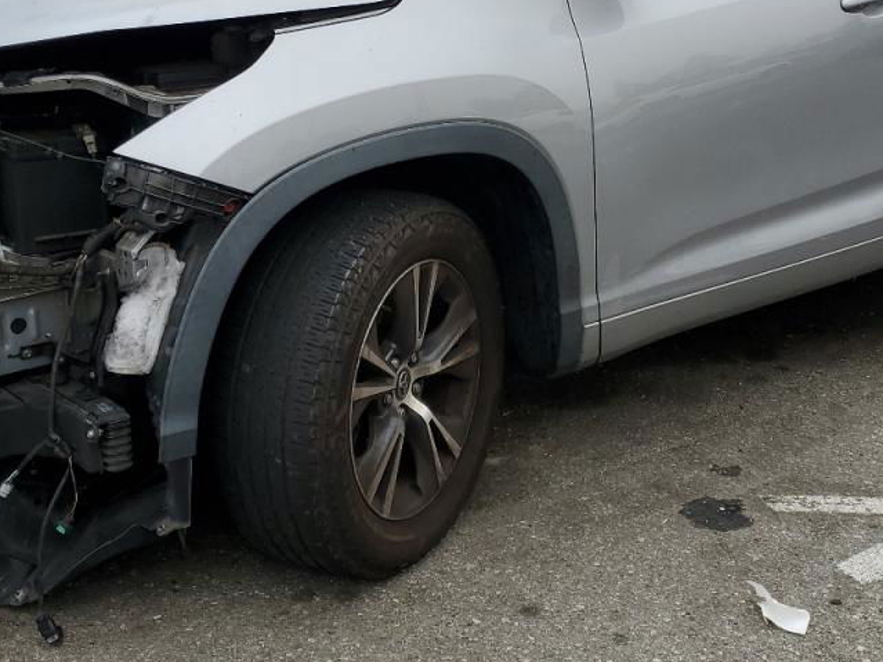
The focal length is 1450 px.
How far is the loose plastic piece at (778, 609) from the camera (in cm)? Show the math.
Endpoints: (747, 584), (811, 621)
Real size ≈ 15.0 cm
Size in the image = √((811 − 747)² + (621 − 584)²) = 74 px
Distance from the camera = focal length × real size ÷ size in the image = 1450 × 15.0 ÷ 74 = 293.9 cm
